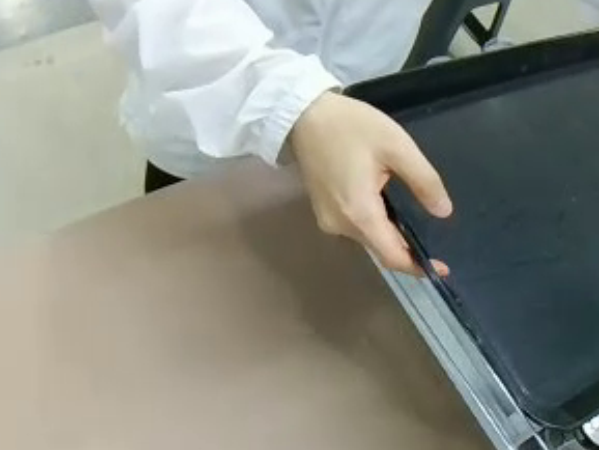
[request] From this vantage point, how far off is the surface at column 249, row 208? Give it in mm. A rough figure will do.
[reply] 720 mm
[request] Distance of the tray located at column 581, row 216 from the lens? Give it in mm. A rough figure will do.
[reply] 584 mm
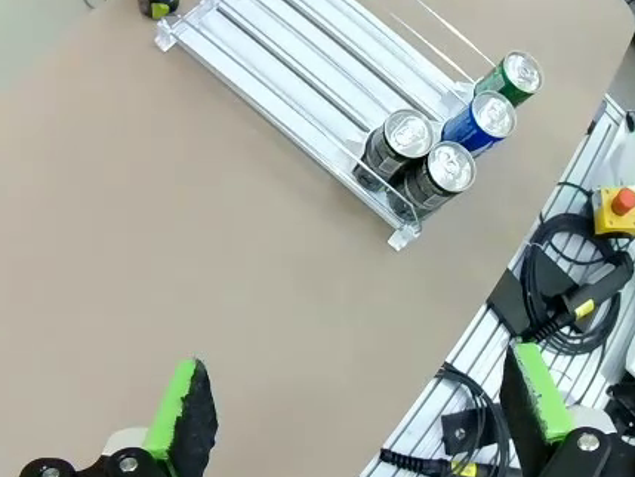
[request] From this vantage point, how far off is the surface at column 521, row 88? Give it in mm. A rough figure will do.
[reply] 527 mm
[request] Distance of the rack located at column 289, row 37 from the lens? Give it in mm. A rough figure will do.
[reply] 630 mm
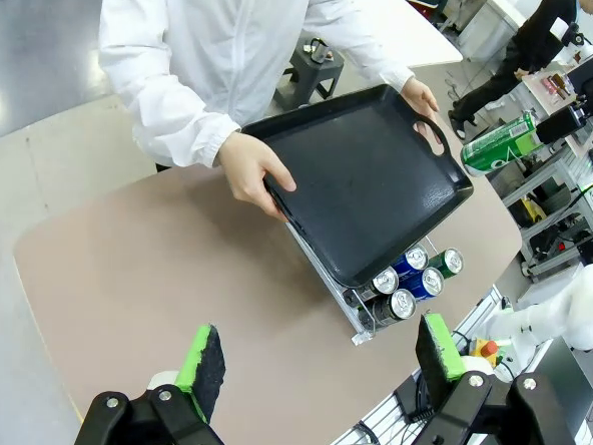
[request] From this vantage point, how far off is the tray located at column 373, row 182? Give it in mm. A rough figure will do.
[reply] 596 mm
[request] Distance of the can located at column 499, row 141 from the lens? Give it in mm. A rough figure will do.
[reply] 443 mm
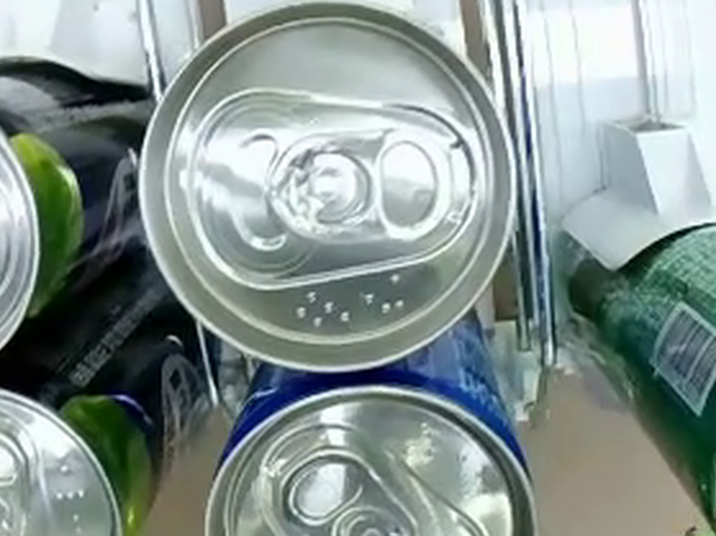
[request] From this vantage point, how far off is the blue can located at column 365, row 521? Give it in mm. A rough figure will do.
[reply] 136 mm
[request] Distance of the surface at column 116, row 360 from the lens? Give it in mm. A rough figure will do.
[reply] 184 mm
